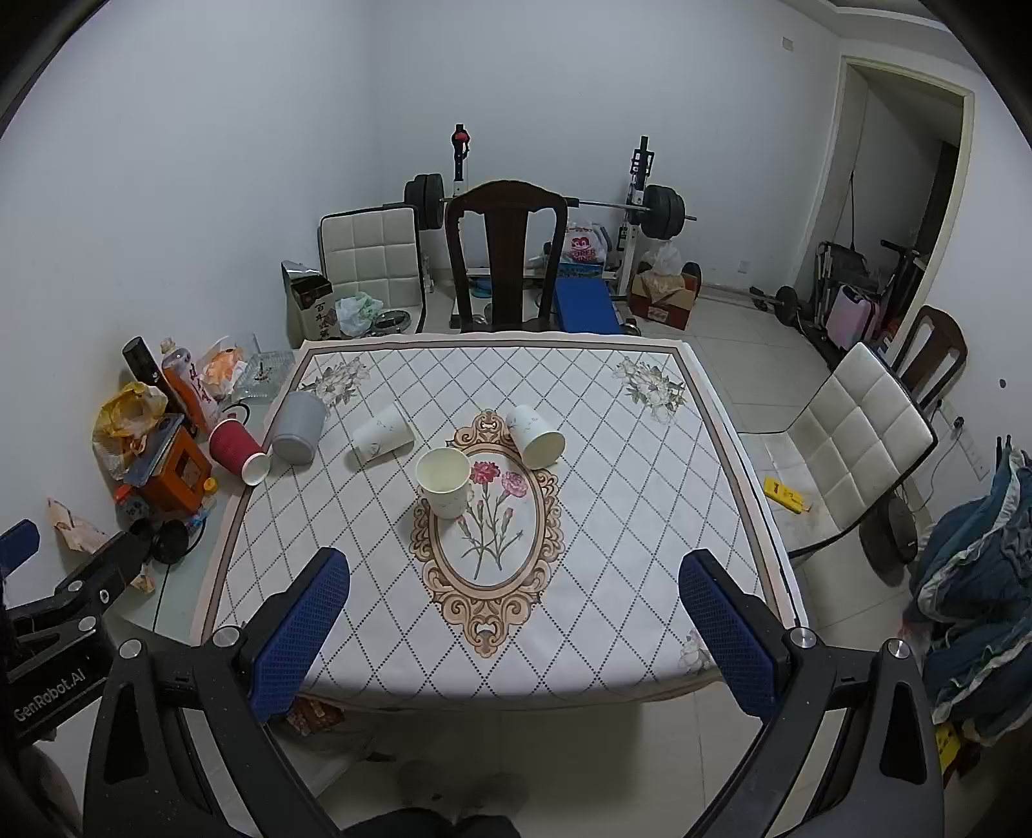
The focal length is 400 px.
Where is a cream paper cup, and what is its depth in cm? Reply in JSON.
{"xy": [444, 482], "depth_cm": 51.6}
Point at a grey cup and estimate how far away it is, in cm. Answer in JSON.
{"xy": [297, 427], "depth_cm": 58.3}
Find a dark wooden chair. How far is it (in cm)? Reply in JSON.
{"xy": [505, 255], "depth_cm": 130.8}
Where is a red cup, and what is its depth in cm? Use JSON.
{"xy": [237, 450], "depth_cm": 55.1}
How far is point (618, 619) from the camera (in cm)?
46.9
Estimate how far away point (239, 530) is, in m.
0.527
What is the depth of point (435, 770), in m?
0.808
